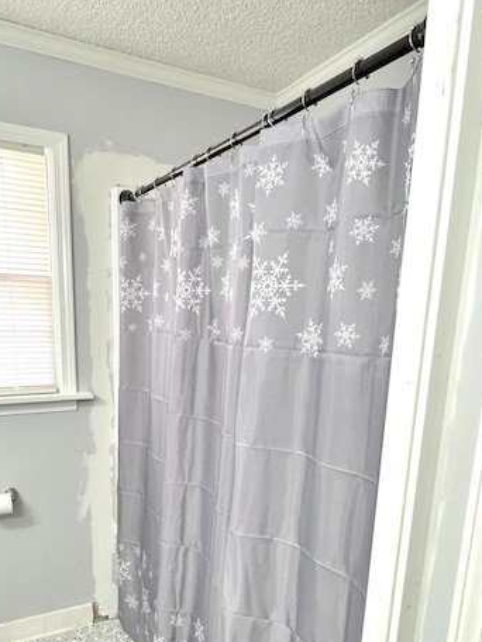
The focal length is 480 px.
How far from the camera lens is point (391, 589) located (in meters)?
0.75

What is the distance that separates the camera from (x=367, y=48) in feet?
6.68

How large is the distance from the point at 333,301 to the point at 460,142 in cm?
34

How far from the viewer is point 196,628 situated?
4.62ft

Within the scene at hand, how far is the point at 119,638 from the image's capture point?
1896mm

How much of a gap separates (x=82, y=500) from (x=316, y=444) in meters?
1.41

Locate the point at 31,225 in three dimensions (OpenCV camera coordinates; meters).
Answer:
(-0.84, -0.35, 1.94)

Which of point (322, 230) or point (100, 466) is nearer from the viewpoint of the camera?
point (322, 230)

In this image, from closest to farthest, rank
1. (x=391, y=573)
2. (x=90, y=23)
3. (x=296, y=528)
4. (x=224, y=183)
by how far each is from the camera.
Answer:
1. (x=391, y=573)
2. (x=296, y=528)
3. (x=224, y=183)
4. (x=90, y=23)

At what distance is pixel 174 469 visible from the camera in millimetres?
1503

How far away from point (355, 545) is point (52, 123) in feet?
6.12

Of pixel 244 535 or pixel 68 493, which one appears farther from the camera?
pixel 68 493

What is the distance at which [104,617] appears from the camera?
2.00m

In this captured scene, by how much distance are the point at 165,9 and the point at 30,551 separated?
2.10 meters

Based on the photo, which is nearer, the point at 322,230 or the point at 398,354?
the point at 398,354

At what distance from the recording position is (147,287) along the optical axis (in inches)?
75.2

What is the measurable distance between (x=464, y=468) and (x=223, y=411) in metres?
0.72

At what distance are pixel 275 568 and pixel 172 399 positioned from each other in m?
0.66

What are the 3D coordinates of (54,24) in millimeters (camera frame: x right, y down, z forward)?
(-675, -1000, 1894)

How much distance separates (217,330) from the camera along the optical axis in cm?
142

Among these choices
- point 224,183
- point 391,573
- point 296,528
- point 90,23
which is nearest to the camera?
point 391,573

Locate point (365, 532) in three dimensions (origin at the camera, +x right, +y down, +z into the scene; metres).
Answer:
(0.24, 0.42, 0.88)

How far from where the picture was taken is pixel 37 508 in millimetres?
1868
